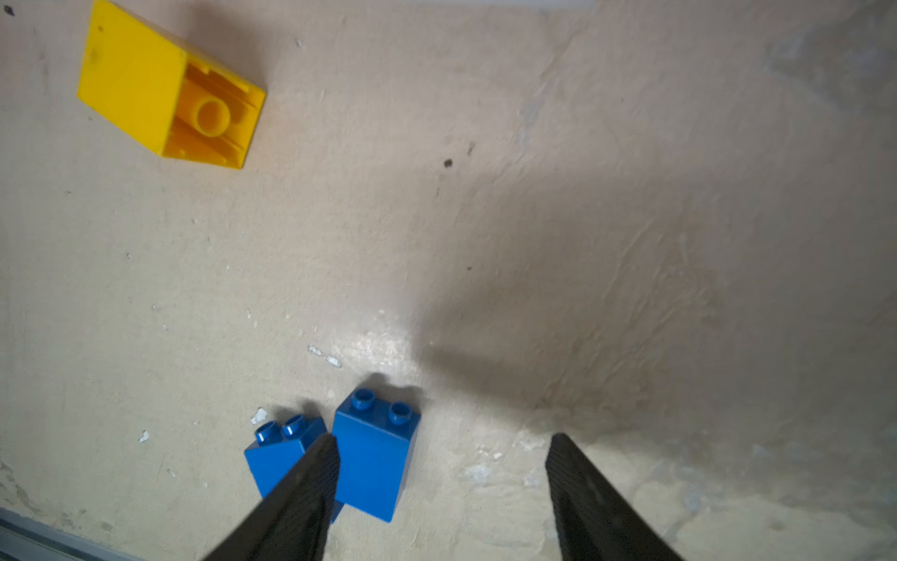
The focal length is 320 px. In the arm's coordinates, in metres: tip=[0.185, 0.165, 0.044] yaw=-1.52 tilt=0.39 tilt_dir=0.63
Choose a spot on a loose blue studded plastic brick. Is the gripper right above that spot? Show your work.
Loose blue studded plastic brick: pixel (377, 456)
Spot straight below the gripper: (464, 399)
Offset right in the image ≈ -0.031 m
Offset up in the image ≈ -0.018 m
Image right, in the arm's axes = (cos(yaw), sin(yaw)) = (cos(-1.52), sin(-1.52)) = (0.051, -0.999)
Image up, in the arm's axes = (-sin(yaw), cos(yaw)) = (0.999, 0.051)
Move = offset right * image right + offset up * image up = -0.031 * (0.051, -0.999) + (-0.018) * (0.999, 0.051) = (-0.020, 0.030) m
Target = tip + move = (0.185, 0.165) + (-0.020, 0.030) = (0.165, 0.195) m
Distance to move = sqrt((-0.020)^2 + 0.030^2) = 0.036 m
Lined up (within 0.02 m)? 0.036 >= 0.02, so no
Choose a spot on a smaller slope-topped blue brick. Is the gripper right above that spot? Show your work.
Smaller slope-topped blue brick: pixel (274, 456)
Spot straight below the gripper: (464, 399)
Offset right in the image ≈ -0.079 m
Offset up in the image ≈ -0.027 m
Image right, in the arm's axes = (cos(yaw), sin(yaw)) = (cos(-1.52), sin(-1.52)) = (0.051, -0.999)
Image up, in the arm's axes = (-sin(yaw), cos(yaw)) = (0.999, 0.051)
Move = offset right * image right + offset up * image up = -0.079 * (0.051, -0.999) + (-0.027) * (0.999, 0.051) = (-0.031, 0.078) m
Target = tip + move = (0.185, 0.165) + (-0.031, 0.078) = (0.154, 0.243) m
Distance to move = sqrt((-0.031)^2 + 0.078^2) = 0.084 m
Lined up (within 0.02 m)? 0.084 >= 0.02, so no
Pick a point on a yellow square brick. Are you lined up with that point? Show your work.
Yellow square brick: pixel (145, 82)
Spot straight below the gripper: (464, 399)
Offset right in the image ≈ -0.098 m
Offset up in the image ≈ 0.106 m
Image right, in the arm's axes = (cos(yaw), sin(yaw)) = (cos(-1.52), sin(-1.52)) = (0.051, -0.999)
Image up, in the arm's axes = (-sin(yaw), cos(yaw)) = (0.999, 0.051)
Move = offset right * image right + offset up * image up = -0.098 * (0.051, -0.999) + 0.106 * (0.999, 0.051) = (0.101, 0.103) m
Target = tip + move = (0.185, 0.165) + (0.101, 0.103) = (0.286, 0.268) m
Distance to move = sqrt(0.101^2 + 0.103^2) = 0.144 m
Lined up (within 0.02 m)? 0.144 >= 0.02, so no
